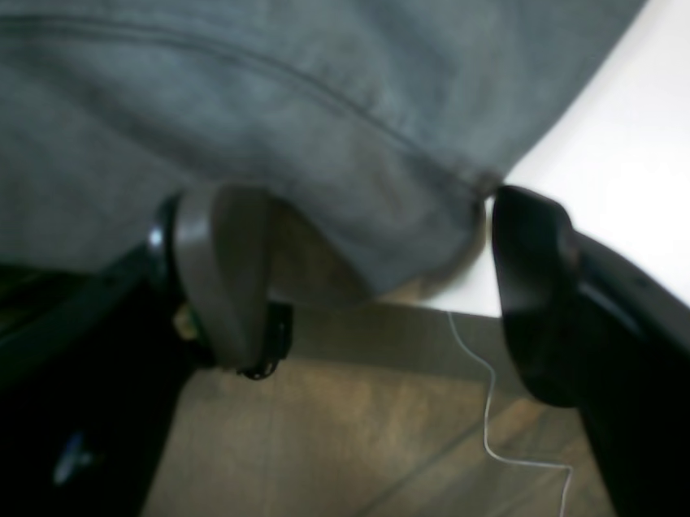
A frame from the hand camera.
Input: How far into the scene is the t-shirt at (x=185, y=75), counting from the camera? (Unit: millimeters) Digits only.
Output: 108
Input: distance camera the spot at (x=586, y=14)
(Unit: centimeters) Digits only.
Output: 9.6
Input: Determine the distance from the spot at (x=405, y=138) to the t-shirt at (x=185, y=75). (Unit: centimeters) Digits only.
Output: 5.4
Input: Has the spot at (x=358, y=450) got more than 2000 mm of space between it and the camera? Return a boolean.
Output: False
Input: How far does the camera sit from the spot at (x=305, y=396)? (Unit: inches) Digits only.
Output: 39.9
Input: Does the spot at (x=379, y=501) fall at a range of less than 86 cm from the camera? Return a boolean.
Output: False
